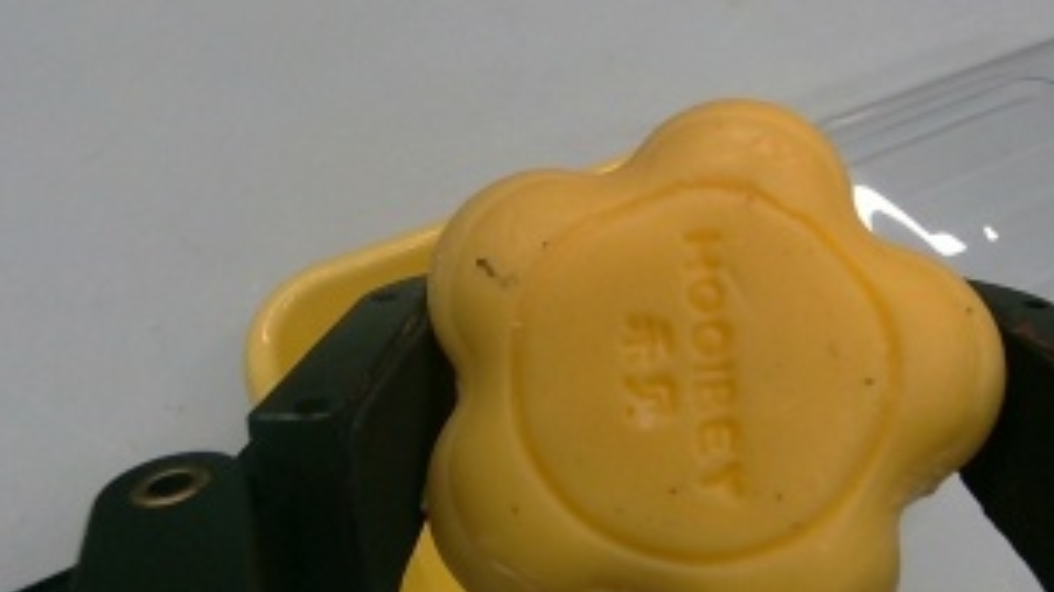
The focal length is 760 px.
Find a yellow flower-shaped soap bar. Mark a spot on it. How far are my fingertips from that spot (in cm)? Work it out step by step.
Where the fingertips would meet: pixel (688, 334), depth ≈ 11.4 cm
Yellow flower-shaped soap bar: pixel (730, 362), depth ≈ 6.4 cm
Ahead = object depth - fingertip depth = 6.4 - 11.4 = -5.0 cm
Right of the fingertips ≈ -0.1 cm
Down from the fingertips ≈ -0.1 cm
Total distance = sqrt(ahead^2 + right^2 + down^2) = sqrt((-5.0)^2 + (-0.1)^2 + (-0.1)^2) = 5.0 cm
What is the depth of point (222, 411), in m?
0.189
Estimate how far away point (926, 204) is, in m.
0.234
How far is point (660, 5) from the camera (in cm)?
27.8
